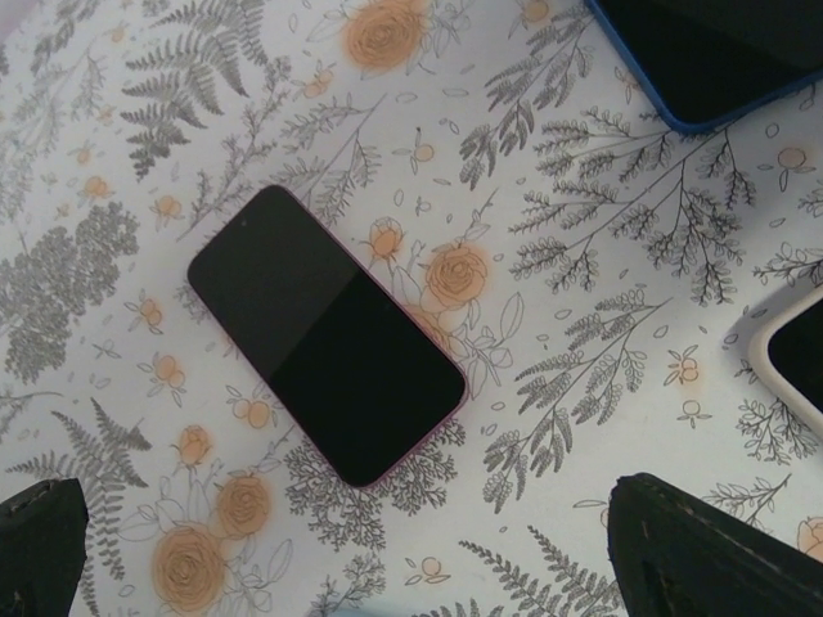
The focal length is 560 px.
Q1. Rotating the image by a half turn, which half holds the dark phone at (822, 347), left or right?
A1. left

Q2. Judging by the camera image, is 'the gripper is not to the right of the dark phone at (822, 347)' false or true?
A2. true

Q3. If a grasp were aimed at the exact centre of this view, on which side of the phone case at (758, 350) would the gripper close, right or left?
A3. left

